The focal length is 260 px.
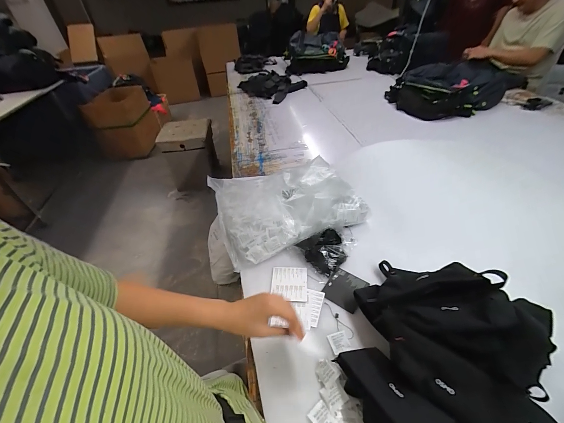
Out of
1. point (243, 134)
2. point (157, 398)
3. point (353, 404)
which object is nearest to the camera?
point (157, 398)

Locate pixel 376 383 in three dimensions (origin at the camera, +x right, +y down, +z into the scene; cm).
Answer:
(16.4, 29.8, 44.2)

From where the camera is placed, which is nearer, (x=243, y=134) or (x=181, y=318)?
(x=181, y=318)

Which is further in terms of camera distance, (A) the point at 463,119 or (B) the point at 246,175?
(A) the point at 463,119

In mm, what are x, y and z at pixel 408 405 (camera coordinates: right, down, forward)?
(201, 307, 405)

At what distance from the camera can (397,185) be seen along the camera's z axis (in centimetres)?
110.7

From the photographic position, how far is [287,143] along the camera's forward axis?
1282mm

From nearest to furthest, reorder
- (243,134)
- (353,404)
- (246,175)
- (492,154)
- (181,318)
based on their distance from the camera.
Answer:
(181,318) < (353,404) < (246,175) < (243,134) < (492,154)

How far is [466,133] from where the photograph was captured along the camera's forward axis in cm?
149.0

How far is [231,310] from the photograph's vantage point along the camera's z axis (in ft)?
1.357

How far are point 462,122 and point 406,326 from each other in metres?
1.504

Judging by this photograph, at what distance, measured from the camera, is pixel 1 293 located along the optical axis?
6.67 inches

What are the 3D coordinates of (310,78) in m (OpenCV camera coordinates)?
(0.277, -1.292, 2.485)

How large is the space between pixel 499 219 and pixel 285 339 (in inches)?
46.72

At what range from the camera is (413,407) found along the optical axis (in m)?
0.401

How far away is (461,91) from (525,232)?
33.40 inches

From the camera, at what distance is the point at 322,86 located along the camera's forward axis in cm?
217.9

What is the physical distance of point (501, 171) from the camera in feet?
4.647

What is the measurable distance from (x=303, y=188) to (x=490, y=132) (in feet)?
4.502

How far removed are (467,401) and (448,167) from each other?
3.350 ft

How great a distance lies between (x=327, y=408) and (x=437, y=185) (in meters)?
1.006

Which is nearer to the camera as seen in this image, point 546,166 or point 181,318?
point 181,318

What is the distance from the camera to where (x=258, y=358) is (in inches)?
20.57
